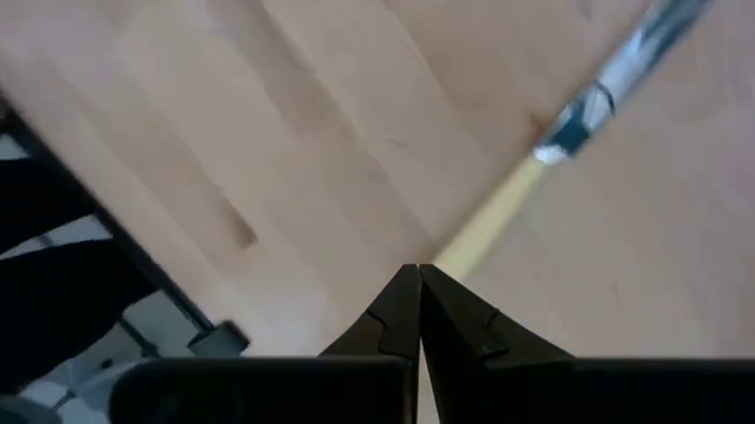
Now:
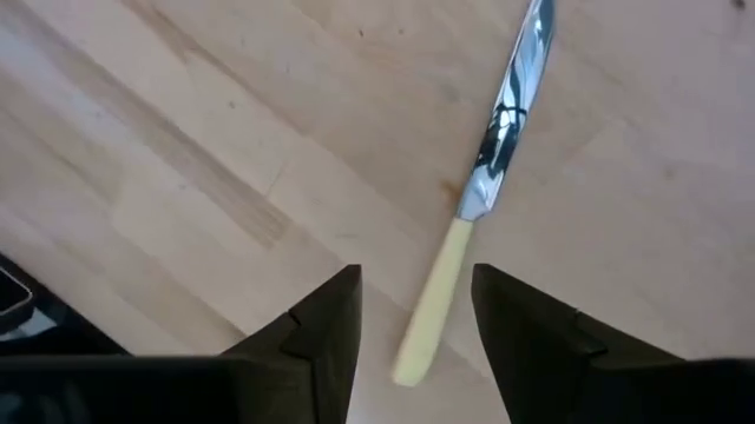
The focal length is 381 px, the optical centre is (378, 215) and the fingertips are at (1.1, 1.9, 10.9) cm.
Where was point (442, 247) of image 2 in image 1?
[502, 186]
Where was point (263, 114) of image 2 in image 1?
out of view
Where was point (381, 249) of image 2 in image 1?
[431, 169]
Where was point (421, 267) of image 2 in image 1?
[469, 202]
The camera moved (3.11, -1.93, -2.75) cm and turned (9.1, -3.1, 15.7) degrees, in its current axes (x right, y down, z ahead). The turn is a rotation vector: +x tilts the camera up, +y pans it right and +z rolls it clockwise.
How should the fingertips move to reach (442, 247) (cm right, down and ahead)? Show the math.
Same point in image 1: (502, 186)
Lens distortion: small
Corrected for the turn = (502, 186) rotated by (-9.1, 3.1, -15.7) degrees = (520, 210)
Shift in x = 520 − 442 = 78 px
Pixels from centre = 520 − 378 = 142 px
Depth = (focal length × move right − pixels from centre × move ahead) ÷ shift = (381 × 3.11 − 142 × (-2.75)) ÷ 78 = (1184.91 − (-390.5)) ÷ 78 = 1575.41 ÷ 78 = 20.2 cm
Right of the camera = (x − centre x) × depth ÷ focal length = (442 − 378) × 20.2 ÷ 381 = 3.4 cm
Down from the camera = (y − centre y) × depth ÷ focal length = (247 − 215) × 20.2 ÷ 381 = 1.7 cm
From the fingertips = (right, down, depth) − fingertips = (3.4, 1.7, 20.2) − (1.1, 1.9, 10.9) = (2.3, -0.2, 9.3) cm
If I closed now, would that point be between the fingertips? no
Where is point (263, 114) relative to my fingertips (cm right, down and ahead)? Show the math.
Same point in image 1: out of view, so can't triangulate
Depth ≈ 20.1 cm
Right of the camera = (x − centre x) × depth ÷ focal length = (263 − 378) × 20.1 ÷ 381 = -6.1 cm
Down from the camera = (y − centre y) × depth ÷ focal length = (114 − 215) × 20.1 ÷ 381 = -5.3 cm
From the fingertips = (right, down, depth) − fingertips = (-6.1, -5.3, 20.1) − (1.1, 1.9, 10.9) = (-7.2, -7.2, 9.2) cm
If I closed now, would that point be between the fingertips? no
